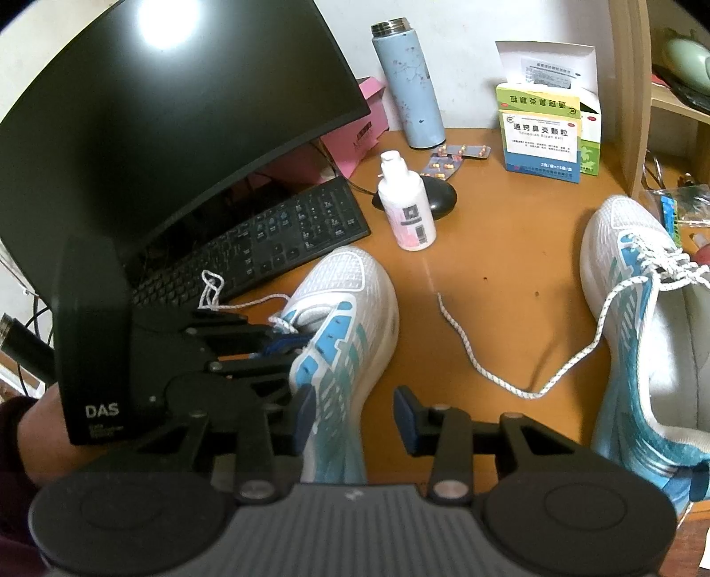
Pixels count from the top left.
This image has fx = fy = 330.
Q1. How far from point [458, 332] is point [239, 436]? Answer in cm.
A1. That's roughly 22.7 cm.

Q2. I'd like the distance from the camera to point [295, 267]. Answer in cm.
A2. About 39.3 cm from the camera.

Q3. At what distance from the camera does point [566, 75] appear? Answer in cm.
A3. It's about 27.6 cm away.

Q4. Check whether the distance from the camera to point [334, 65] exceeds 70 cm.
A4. no

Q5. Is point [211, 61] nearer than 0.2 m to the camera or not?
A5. no

